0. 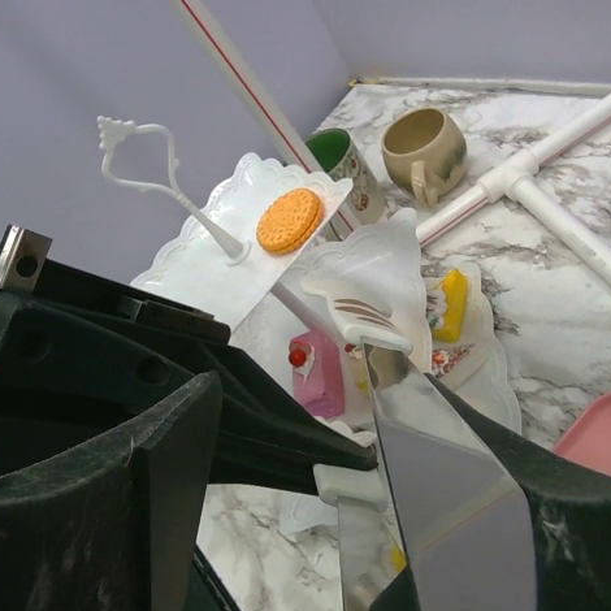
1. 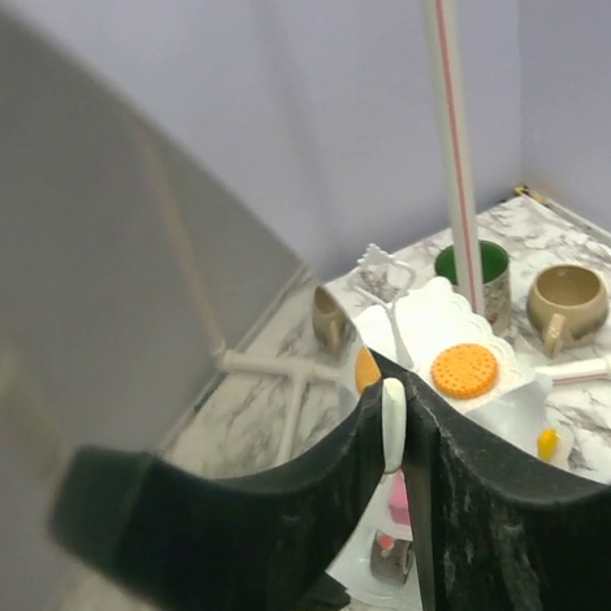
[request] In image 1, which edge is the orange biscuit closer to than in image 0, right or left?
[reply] right
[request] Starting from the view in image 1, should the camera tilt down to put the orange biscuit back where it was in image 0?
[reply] yes
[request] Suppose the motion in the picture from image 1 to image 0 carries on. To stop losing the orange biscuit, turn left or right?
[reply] left
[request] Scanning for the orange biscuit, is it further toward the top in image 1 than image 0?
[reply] no
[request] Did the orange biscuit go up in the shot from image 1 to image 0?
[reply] yes
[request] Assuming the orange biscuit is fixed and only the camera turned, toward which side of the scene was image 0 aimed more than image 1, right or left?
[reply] right
